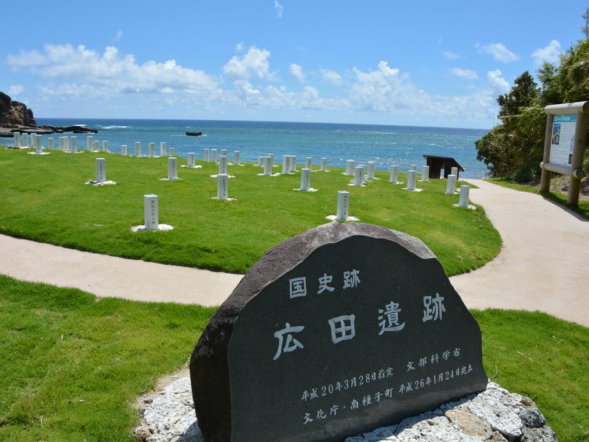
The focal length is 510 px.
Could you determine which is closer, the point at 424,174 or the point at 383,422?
the point at 383,422

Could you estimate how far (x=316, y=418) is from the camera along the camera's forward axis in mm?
3831

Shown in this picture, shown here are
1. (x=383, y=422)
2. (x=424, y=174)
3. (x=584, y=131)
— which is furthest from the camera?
(x=424, y=174)

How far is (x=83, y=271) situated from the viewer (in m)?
8.15

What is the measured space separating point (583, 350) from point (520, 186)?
1742 centimetres

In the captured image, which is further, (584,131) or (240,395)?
(584,131)

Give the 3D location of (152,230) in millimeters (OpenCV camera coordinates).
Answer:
(-2784, 190, 9934)

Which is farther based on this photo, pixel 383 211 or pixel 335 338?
pixel 383 211

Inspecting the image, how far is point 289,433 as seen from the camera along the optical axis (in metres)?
3.72

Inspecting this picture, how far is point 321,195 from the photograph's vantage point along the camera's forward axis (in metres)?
15.3

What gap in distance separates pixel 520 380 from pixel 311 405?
119 inches

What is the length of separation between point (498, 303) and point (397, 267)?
14.8ft

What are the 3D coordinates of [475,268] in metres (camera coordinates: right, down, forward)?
(3.53, 0.93, 9.83)

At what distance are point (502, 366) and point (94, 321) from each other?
4986 millimetres

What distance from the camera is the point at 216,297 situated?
7343 mm

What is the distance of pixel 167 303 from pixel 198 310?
18.4 inches

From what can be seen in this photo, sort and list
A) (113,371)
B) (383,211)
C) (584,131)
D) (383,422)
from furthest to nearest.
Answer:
(584,131) → (383,211) → (113,371) → (383,422)

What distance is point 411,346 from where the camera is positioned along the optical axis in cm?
432

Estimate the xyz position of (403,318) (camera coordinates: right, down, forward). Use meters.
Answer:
(0.92, 0.82, 4.28)

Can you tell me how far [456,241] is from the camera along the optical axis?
11.2 meters

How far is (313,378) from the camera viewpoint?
382 centimetres

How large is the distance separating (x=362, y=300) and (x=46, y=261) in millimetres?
6552

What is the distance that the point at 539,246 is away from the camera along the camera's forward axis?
11742 millimetres
